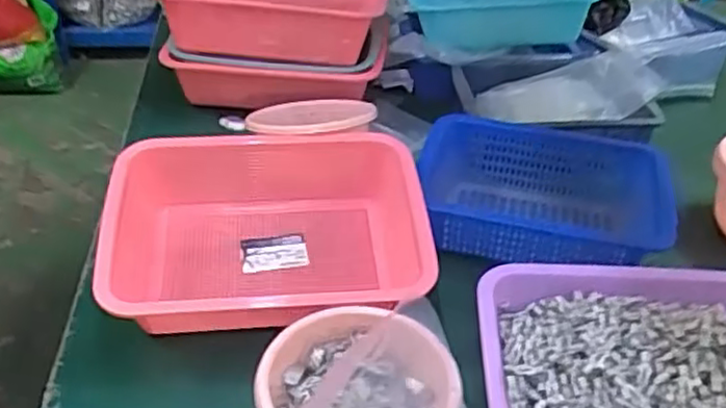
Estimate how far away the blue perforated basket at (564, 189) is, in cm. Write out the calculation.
Opposite edges: (419, 177), (678, 220)
Real size: about 29.2 cm
Size in pixels = sqrt((678 - 419)^2 + (220 - 177)^2) = 263 px
Focal length: about 720 px
Distance = focal length * real size / size in pixels = 720 * 29.2 / 263 = 79.9 cm
